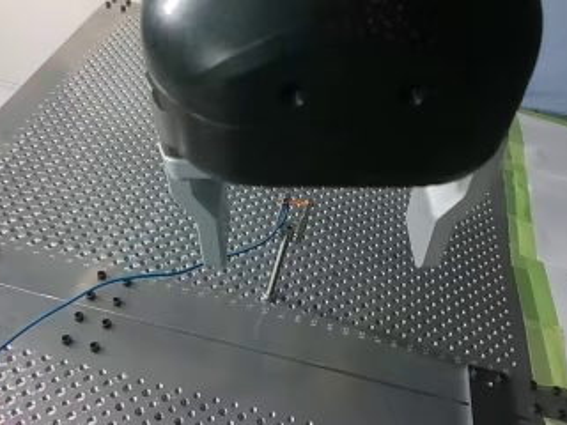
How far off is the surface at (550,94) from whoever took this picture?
1155 millimeters
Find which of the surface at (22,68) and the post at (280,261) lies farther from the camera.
the surface at (22,68)
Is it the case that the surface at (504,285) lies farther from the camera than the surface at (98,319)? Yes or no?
yes
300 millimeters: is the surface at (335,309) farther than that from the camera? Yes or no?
yes
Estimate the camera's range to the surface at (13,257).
625 millimeters
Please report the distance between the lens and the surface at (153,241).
682 millimeters
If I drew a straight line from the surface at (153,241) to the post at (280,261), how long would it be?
168 millimeters
